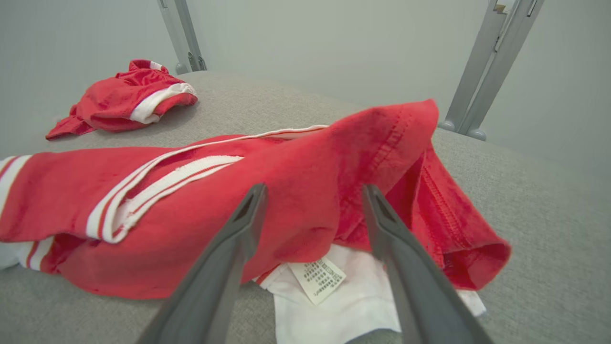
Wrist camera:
Determine whether the point at (253,128) is positioned farther from the camera than the point at (555,234). (yes/no)
Answer:
Yes
Is the point at (216,158) further away from the camera than the point at (268,181)? (yes/no)
Answer:
Yes
Out of the point at (90,191) and the point at (410,306), which one is the farther away? Tell me briefly.
Answer:
That's the point at (90,191).
What's the distance to the point at (432,177) from the camera position? Tell me briefly.
Answer:
138 mm from the camera.
